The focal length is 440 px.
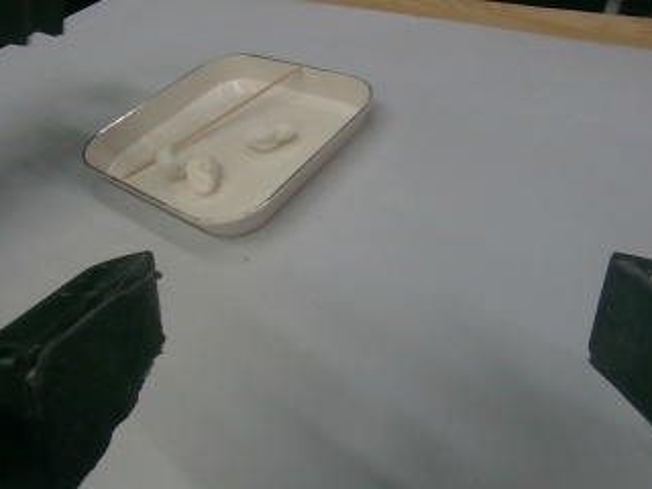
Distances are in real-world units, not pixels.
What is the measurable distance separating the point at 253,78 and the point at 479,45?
0.578ft

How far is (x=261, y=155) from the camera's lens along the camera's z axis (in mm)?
278

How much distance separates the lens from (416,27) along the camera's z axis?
375 mm

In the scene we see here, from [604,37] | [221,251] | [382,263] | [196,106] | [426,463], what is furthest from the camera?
[604,37]

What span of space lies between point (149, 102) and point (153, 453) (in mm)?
240

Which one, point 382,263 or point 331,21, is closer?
point 382,263

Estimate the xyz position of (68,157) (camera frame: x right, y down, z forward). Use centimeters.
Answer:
(-18.3, -6.2, 31.5)

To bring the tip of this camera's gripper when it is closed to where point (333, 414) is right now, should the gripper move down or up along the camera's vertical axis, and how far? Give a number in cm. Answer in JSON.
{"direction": "down", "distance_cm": 5.7}

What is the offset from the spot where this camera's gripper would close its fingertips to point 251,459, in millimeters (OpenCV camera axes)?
(-37, 71, 47)

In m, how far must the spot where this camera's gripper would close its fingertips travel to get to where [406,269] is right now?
0.098

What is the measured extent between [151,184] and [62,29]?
0.092 metres

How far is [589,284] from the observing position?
18.7cm

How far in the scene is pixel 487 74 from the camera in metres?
0.310

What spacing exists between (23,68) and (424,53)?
38.9 cm

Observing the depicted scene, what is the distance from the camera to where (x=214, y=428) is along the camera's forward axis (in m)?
0.169

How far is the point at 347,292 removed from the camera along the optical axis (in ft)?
0.664

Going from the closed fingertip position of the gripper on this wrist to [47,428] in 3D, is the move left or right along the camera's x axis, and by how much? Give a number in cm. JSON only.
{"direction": "left", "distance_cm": 4.5}

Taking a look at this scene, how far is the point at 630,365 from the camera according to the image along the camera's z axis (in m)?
0.077

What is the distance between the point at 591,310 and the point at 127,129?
11.64 inches

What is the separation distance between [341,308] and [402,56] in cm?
23.5

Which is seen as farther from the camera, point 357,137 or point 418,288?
point 357,137

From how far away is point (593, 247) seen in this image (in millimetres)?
199

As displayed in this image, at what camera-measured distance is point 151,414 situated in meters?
0.177

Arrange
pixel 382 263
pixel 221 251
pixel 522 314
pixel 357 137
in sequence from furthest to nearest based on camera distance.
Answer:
pixel 357 137, pixel 221 251, pixel 382 263, pixel 522 314

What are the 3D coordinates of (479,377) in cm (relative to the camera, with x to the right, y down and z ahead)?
(5.8, 5.1, 16.7)

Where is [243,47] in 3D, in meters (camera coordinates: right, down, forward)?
(-0.074, -0.176, 0.396)
